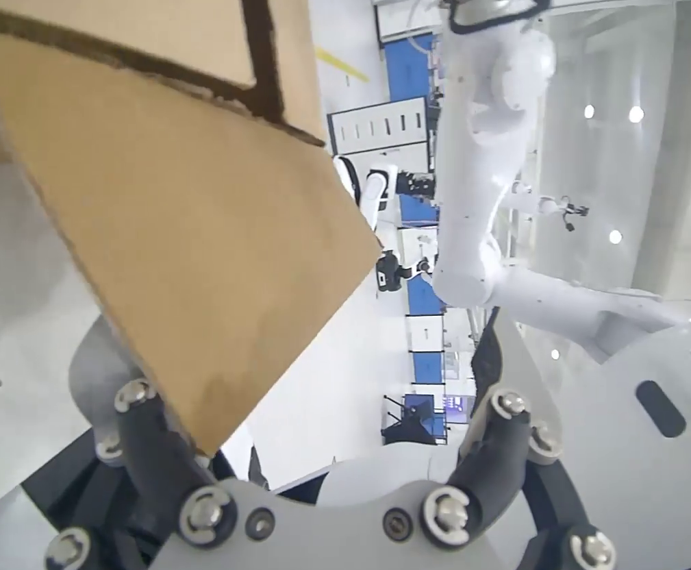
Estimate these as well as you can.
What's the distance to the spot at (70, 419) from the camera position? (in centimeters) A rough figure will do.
About 21 cm.
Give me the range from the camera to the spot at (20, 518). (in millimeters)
About 332 mm.
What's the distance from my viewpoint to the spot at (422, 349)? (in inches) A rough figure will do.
About 306 in.
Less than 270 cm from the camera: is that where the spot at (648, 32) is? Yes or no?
No.
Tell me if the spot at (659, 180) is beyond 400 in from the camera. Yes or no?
No.
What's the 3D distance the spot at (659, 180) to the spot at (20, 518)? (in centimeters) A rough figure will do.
About 840 cm.
